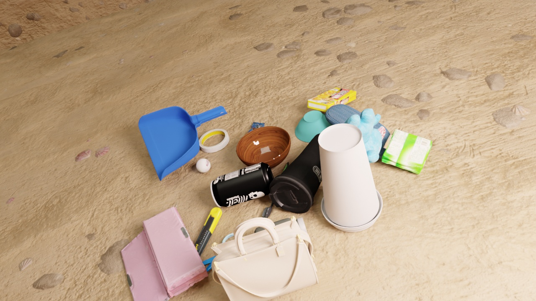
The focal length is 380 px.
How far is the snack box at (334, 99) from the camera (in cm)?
113.7
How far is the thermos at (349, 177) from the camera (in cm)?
78.8
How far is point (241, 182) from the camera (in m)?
0.91
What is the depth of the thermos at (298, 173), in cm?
92.8
